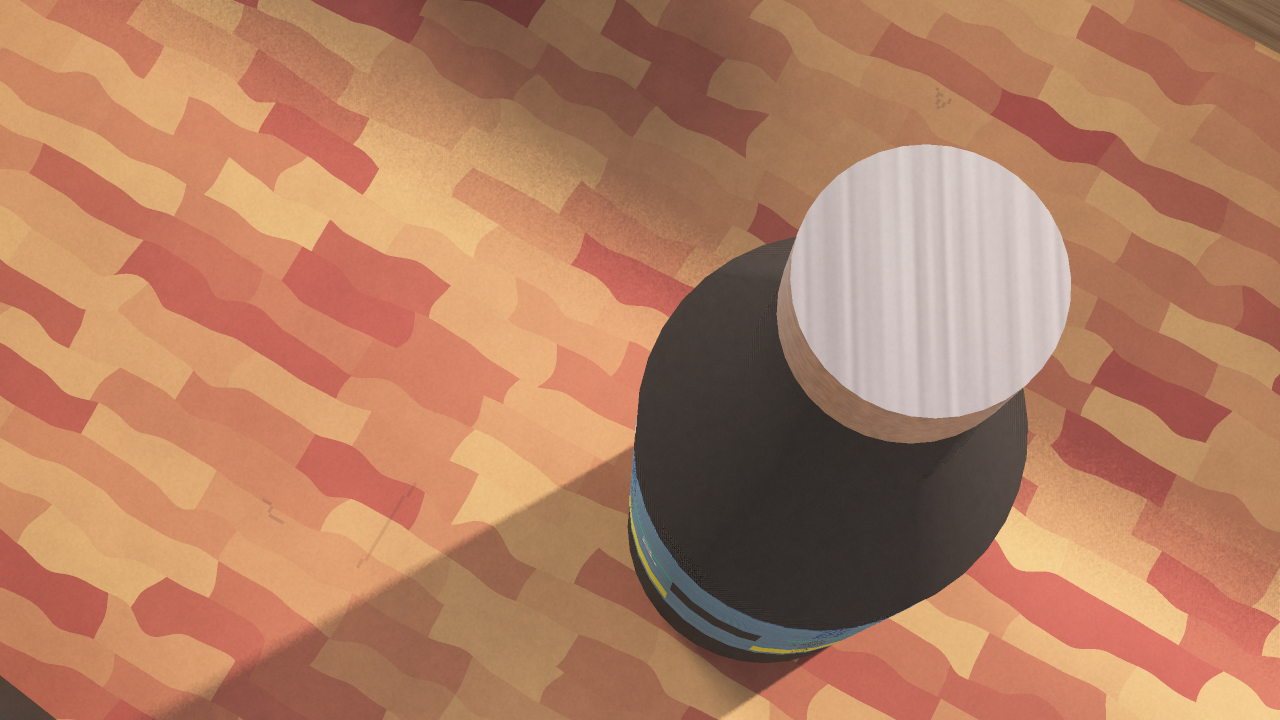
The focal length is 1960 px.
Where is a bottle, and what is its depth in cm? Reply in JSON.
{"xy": [846, 407], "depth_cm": 21.4}
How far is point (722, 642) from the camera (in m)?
0.39
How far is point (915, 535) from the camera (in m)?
0.27
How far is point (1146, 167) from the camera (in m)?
0.45
